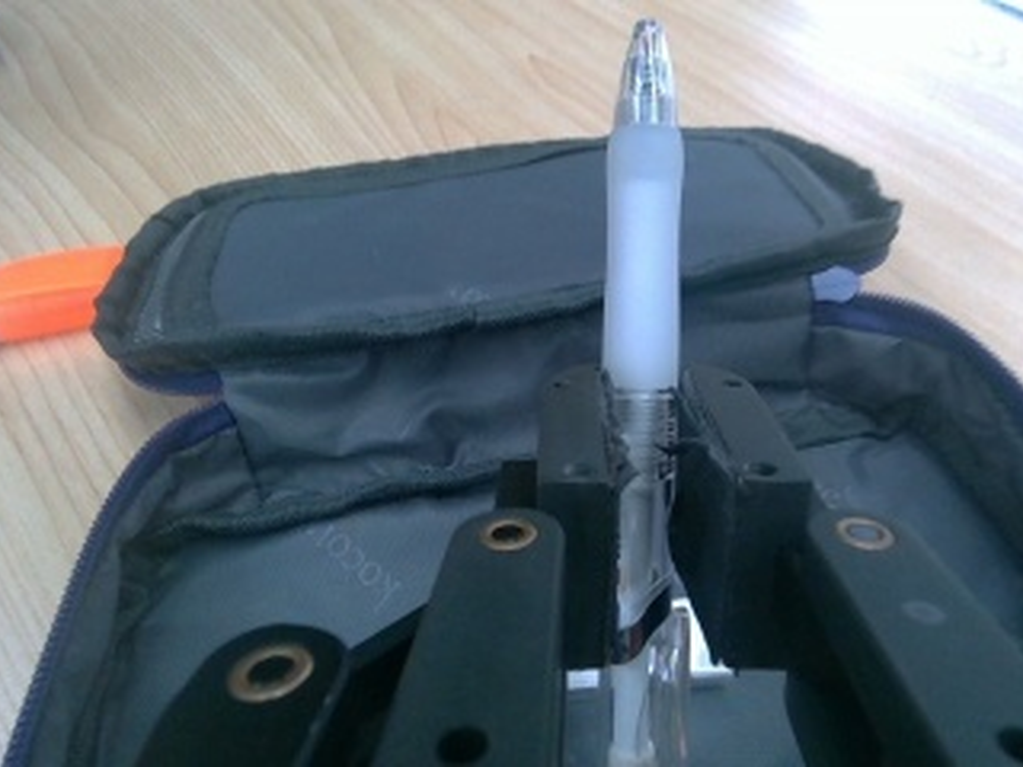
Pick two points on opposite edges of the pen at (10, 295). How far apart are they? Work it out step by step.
Real size ≈ 2.2 cm
Endpoints: (5, 268), (20, 340)
Size in the image = sqrt((20 - 5)^2 + (340 - 268)^2) = 74 px
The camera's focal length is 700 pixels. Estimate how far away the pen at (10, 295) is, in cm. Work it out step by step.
Depth = focal length * real size / size in the image = 700 * 2.2 / 74 = 20.8 cm
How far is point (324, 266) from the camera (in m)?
0.193
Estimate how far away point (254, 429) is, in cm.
17.0
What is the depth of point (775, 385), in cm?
19.3
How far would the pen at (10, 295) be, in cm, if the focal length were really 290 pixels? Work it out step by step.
Depth = focal length * real size / size in the image = 290 * 2.2 / 74 = 8.6 cm
